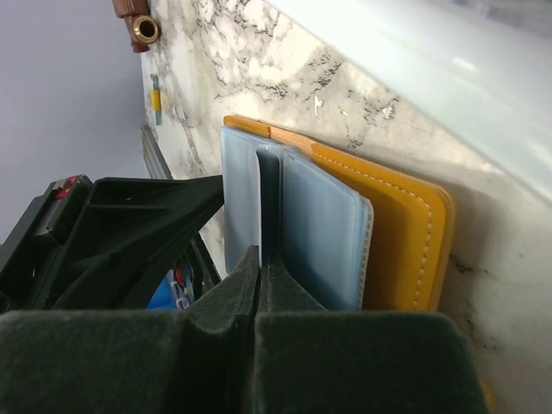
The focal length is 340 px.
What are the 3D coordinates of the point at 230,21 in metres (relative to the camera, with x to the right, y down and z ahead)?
(-0.026, -0.102, 0.183)

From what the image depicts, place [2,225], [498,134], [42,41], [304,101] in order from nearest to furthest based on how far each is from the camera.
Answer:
[498,134]
[304,101]
[42,41]
[2,225]

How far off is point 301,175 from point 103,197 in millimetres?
140

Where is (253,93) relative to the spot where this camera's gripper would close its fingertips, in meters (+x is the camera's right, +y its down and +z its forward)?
(-0.007, -0.078, 0.023)

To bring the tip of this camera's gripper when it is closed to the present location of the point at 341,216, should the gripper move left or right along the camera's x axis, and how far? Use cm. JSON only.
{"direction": "right", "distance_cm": 2.4}

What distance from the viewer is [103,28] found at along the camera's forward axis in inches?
20.41

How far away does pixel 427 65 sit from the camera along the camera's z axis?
8.1cm

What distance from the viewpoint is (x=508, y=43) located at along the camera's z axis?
0.211 ft

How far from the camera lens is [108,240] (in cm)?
18.4

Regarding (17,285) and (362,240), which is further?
(17,285)

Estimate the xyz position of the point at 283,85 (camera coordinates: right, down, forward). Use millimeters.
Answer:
(2, -52, 143)

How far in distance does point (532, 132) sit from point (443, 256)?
0.103ft

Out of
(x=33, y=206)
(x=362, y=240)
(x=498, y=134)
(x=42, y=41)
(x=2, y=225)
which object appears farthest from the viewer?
(x=2, y=225)

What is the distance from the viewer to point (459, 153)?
0.252ft

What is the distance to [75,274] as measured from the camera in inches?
6.27

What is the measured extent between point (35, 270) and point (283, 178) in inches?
4.99

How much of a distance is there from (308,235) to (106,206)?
0.128 m

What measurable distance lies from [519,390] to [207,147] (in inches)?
9.18

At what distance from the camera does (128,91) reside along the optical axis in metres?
0.583

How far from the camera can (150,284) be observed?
0.599ft

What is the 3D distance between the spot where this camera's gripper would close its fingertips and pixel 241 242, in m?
0.047

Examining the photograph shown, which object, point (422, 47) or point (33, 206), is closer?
point (422, 47)

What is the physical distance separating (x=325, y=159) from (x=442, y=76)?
0.142ft

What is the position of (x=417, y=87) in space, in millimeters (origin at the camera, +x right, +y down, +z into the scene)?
(35, -30, 84)

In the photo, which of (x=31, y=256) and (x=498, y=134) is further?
(x=31, y=256)

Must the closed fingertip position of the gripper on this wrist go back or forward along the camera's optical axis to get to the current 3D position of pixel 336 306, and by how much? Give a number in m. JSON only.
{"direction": "back", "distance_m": 0.044}

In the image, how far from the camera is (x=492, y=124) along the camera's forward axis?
6.9cm
